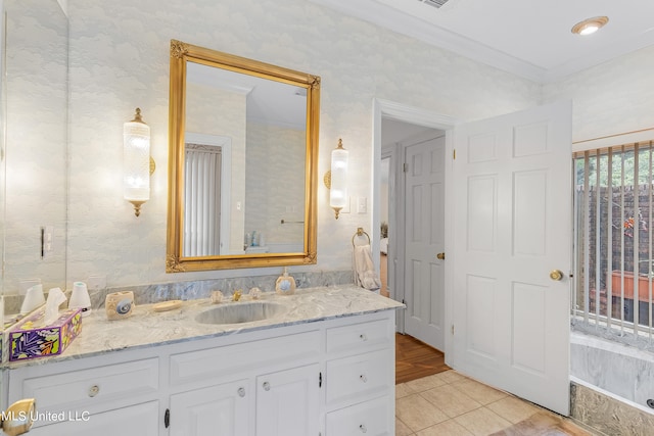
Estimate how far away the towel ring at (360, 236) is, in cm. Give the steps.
Edge pixels: (360, 227), (360, 245)
Actual span ≈ 13.1 cm
Span in pixels = 245 − 227 = 18 px
Focal length ≈ 310 px
Distance = focal length × actual span ÷ span in pixels = 310 × 13.1 ÷ 18 = 225.6 cm
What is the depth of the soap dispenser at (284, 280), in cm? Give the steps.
Edge pixels: (285, 266), (285, 295)
Actual span ≈ 16.8 cm
Span in pixels = 295 − 266 = 29 px
Distance = focal length × actual span ÷ span in pixels = 310 × 16.8 ÷ 29 = 179.6 cm
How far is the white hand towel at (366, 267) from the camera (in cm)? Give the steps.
Edge pixels: (362, 245), (370, 290)
Actual span ≈ 31.2 cm
Span in pixels = √((370 − 362)² + (290 − 245)²) = 46 px
Distance = focal length × actual span ÷ span in pixels = 310 × 31.2 ÷ 46 = 210.3 cm
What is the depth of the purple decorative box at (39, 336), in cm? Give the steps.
Edge pixels: (7, 339), (81, 329)
Actual span ≈ 24.2 cm
Span in pixels = √((81 − 7)² + (339 − 329)²) = 75 px
Distance = focal length × actual span ÷ span in pixels = 310 × 24.2 ÷ 75 = 100.0 cm
